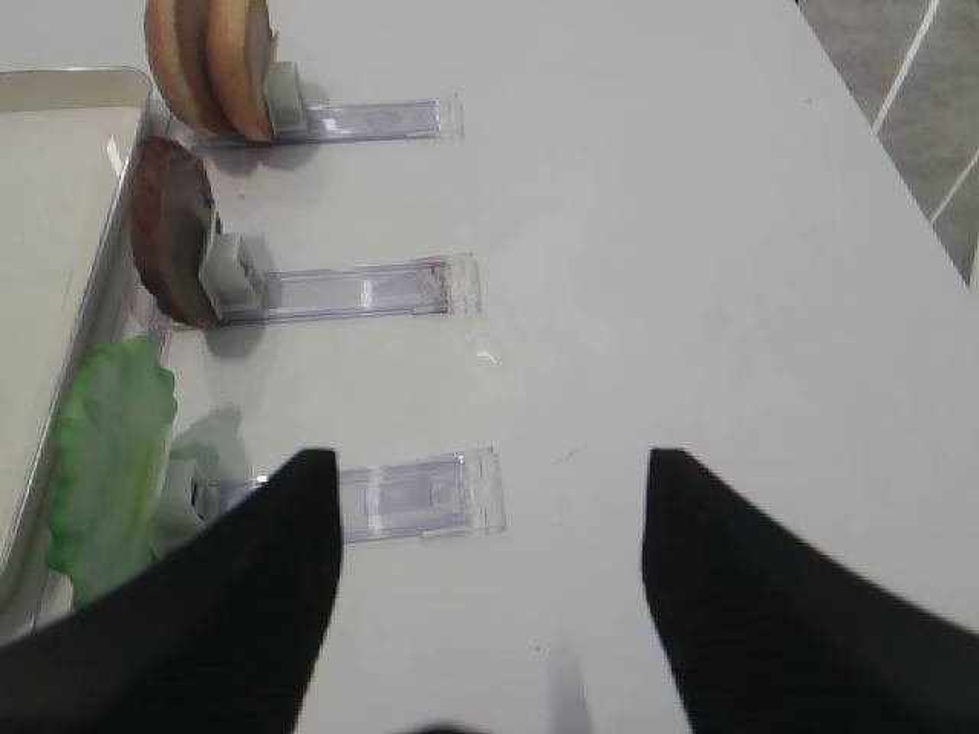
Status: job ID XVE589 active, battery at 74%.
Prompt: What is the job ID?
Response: XVE589

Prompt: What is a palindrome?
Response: A palindrome is a word or phrase that reads the same forwards and backwards.

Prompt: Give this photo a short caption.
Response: Sandwich pieces lined up on a white table

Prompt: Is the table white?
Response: Yes, it's white.

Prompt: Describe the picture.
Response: A white table holds toy-like bread slices, a brown patty and a green lettuce leaf, each standing at a clear plastic strip beside a pale tray, with dark gripper fingers in the foreground.

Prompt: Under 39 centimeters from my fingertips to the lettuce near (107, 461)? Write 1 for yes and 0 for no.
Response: 1

